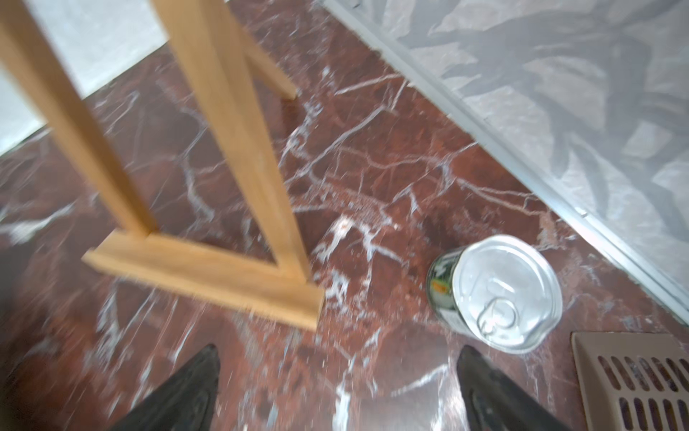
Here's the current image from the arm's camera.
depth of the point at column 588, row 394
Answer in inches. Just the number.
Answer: 8.1
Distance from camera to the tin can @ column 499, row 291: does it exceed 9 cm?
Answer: Yes
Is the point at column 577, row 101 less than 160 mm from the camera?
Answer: No
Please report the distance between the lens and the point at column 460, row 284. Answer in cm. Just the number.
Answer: 17.5
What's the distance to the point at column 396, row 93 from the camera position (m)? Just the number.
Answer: 0.293
